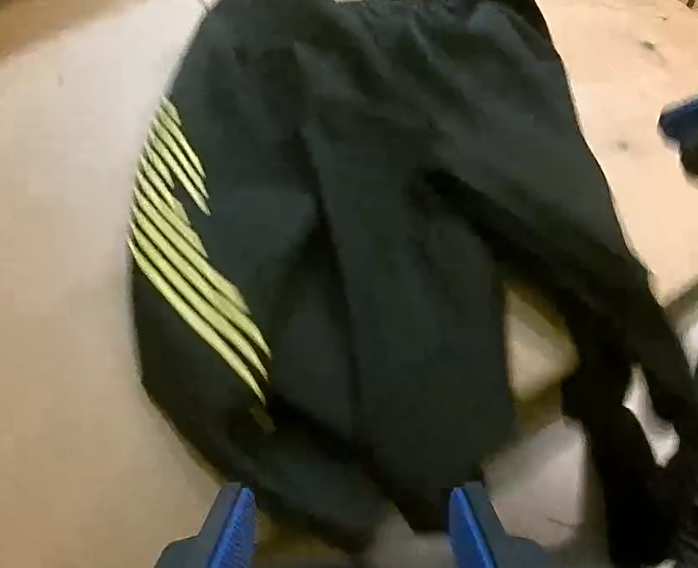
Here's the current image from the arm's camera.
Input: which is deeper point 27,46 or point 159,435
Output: Point 27,46
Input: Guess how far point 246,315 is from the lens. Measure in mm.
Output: 214 millimeters
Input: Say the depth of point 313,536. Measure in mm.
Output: 182 millimeters
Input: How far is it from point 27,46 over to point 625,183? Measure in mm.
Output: 515 millimeters
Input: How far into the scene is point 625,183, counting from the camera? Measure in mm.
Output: 307 millimeters
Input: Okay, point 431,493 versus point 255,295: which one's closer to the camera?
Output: Point 431,493
